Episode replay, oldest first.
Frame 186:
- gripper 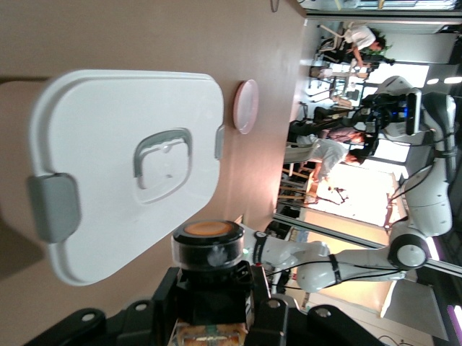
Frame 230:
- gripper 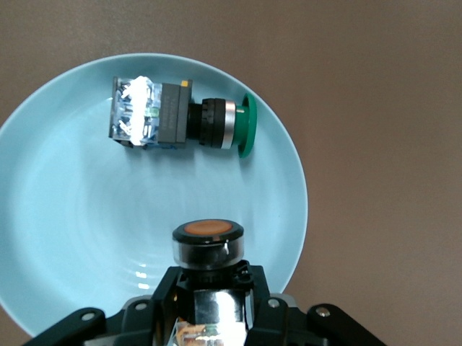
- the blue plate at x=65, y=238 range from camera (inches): 6
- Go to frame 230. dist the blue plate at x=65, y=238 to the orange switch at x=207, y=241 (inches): 4
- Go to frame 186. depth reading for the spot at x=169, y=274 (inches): 6
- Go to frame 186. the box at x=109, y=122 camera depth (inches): 11
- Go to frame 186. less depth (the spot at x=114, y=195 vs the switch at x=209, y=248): switch at x=209, y=248
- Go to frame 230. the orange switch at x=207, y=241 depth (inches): 5
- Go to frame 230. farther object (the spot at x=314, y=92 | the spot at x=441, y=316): spot at x=441, y=316
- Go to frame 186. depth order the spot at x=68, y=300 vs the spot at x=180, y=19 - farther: spot at x=180, y=19
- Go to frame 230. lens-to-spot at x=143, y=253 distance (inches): 7
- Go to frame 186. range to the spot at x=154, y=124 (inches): 13
